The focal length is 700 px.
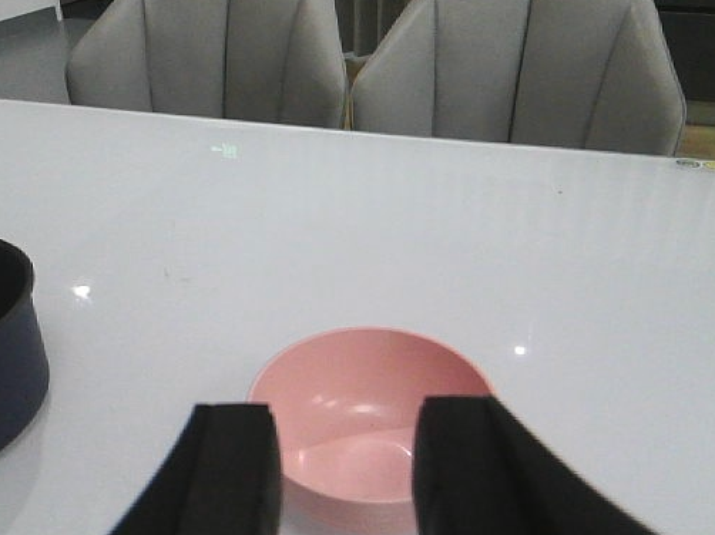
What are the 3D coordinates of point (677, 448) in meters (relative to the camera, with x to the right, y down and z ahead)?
(0.190, 0.108, 0.431)

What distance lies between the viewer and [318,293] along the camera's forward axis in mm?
571

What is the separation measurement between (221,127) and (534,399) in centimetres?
60.5

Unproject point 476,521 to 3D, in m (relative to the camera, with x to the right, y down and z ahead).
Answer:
(0.015, 0.031, 0.088)

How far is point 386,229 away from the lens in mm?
671

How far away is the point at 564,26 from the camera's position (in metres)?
1.073

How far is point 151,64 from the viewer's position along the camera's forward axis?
121.1 cm

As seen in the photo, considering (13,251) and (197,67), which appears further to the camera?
(197,67)

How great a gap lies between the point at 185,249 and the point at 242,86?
2.163 ft

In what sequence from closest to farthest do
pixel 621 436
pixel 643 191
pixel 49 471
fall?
pixel 49 471
pixel 621 436
pixel 643 191

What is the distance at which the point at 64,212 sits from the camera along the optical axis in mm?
694

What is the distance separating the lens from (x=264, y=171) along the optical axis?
2.602 feet

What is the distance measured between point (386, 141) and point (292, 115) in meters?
0.337

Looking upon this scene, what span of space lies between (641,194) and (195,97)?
0.797m

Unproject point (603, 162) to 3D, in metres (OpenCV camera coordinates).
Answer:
(0.280, -0.120, 0.816)

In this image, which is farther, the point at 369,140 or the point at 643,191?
the point at 369,140

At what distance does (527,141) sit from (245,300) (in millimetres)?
719

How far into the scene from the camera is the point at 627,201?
0.728 metres

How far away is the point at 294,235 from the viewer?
658mm

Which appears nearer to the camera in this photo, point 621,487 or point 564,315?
point 621,487

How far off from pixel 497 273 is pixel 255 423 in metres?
0.515

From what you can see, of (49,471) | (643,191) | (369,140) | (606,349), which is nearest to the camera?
(49,471)

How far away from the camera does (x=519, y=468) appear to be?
9.4cm
